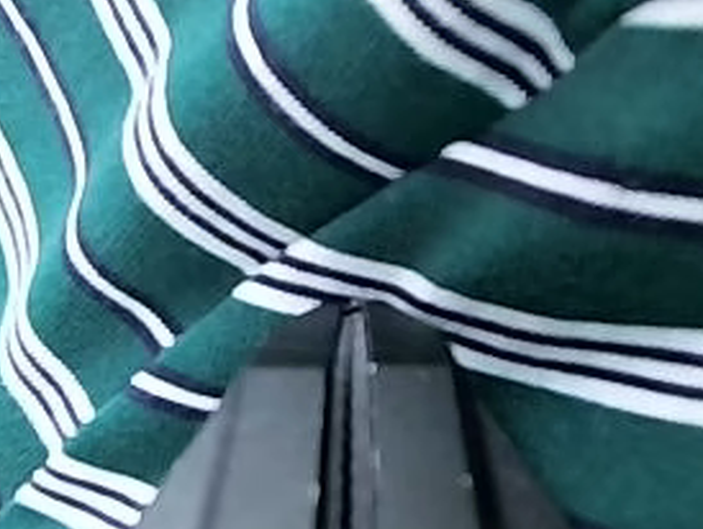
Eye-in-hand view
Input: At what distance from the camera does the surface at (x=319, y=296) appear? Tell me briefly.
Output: Its depth is about 3.8 in.
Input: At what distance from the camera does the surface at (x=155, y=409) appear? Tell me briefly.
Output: Its depth is about 4.2 in.
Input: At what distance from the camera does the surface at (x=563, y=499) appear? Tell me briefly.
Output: Its depth is about 3.5 in.
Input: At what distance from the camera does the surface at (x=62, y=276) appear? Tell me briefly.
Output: Its depth is about 4.5 in.
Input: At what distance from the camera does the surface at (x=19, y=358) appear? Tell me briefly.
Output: Its depth is about 5.2 in.
